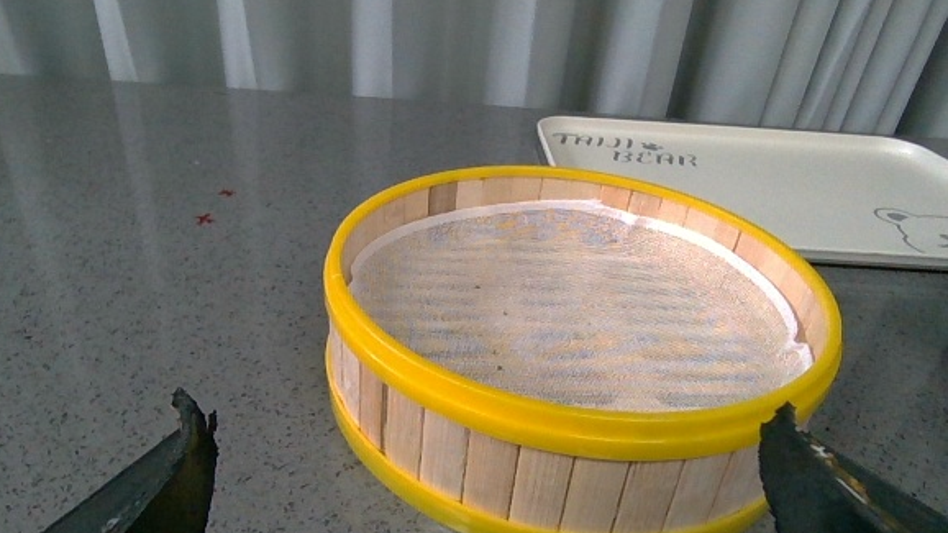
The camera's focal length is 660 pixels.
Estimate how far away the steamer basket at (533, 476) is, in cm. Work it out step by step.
Physical span: about 17.3 cm
Edge pixels: (331, 317), (810, 413)
Span in pixels = sqrt((810 - 331)^2 + (413 - 317)^2) = 489 px
Depth = focal length * physical span / span in pixels = 660 * 17.3 / 489 = 23.3 cm
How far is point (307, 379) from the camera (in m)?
0.314
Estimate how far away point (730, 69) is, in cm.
70.5
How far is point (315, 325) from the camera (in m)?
0.352
